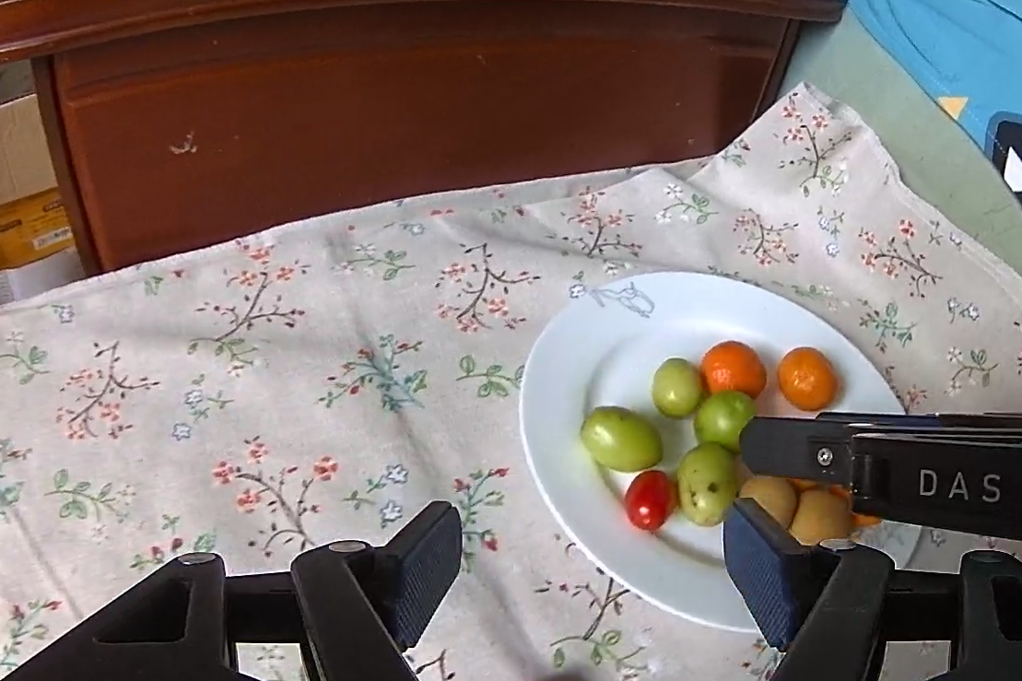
Determine the length of the oval green plum-like fruit near (617, 438).
3.6 cm
Is the oval green plum-like fruit near (617, 438)'s width bigger than 1.1 cm?
yep
How far away from the viewer does the oval green plum-like fruit near (617, 438) sit?
28.3 cm
Which one is closer to the lens, the tomato near (648, 500) or the white plate, in this image?
the tomato
